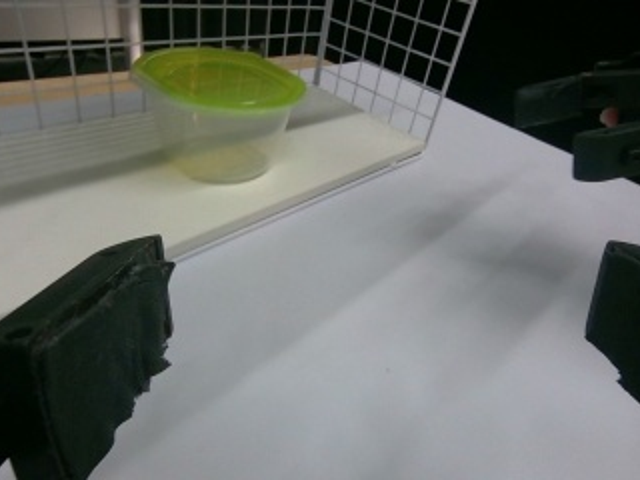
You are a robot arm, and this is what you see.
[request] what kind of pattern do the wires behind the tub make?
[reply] they cross each other to make a grid of little squares.
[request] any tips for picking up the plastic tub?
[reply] grip it gently around the sides so the thin plastic doesn't get squashed.
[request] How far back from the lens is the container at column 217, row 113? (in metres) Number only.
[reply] 0.250
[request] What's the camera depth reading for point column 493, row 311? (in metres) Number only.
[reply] 0.269
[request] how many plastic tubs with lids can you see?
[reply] there's just one plastic tub with a lid.
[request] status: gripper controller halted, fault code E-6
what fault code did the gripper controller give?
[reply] fault code E-6
